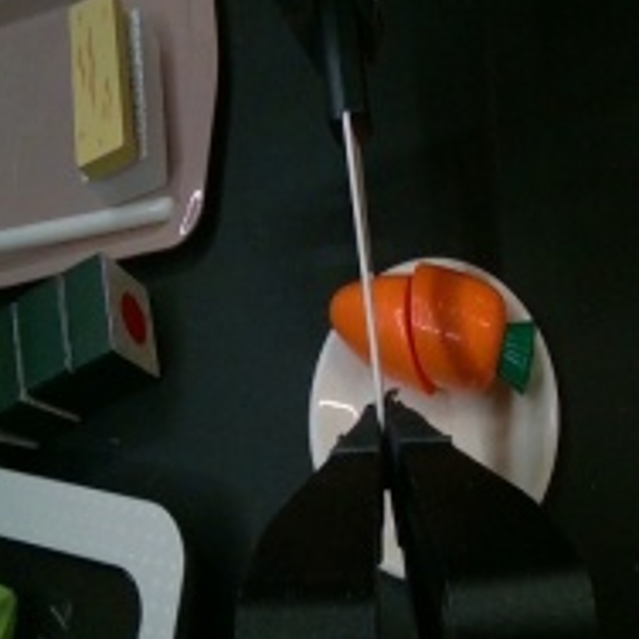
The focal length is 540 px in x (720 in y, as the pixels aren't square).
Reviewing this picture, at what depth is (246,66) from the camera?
305 millimetres

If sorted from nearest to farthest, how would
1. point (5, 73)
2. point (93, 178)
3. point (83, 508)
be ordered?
1. point (83, 508)
2. point (93, 178)
3. point (5, 73)

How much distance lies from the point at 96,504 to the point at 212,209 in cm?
12.5

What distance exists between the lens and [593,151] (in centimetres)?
24.0

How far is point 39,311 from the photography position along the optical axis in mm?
252

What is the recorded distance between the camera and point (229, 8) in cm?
31.8

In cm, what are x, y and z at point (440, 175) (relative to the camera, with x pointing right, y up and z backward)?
(5.9, 5.3, -26.0)

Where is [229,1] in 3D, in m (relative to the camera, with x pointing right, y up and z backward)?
(-0.052, 0.138, -0.320)

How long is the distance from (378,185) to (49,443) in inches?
7.81

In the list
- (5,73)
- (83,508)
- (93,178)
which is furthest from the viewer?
(5,73)

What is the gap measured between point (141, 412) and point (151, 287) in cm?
5.0

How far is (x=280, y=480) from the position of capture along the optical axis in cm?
24.5

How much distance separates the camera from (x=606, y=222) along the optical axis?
231 millimetres

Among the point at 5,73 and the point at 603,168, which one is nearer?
the point at 603,168

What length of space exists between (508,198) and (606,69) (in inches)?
2.65

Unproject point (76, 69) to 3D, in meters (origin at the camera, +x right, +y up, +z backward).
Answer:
(-0.125, 0.096, -0.289)

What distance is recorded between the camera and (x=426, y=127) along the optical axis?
0.268 meters

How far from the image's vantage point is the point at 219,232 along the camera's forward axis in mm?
284

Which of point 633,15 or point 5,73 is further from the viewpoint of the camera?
point 5,73

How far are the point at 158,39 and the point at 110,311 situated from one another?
0.145 meters

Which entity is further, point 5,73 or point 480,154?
point 5,73

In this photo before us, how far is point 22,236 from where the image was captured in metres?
0.302

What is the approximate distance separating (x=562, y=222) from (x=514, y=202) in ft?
0.074
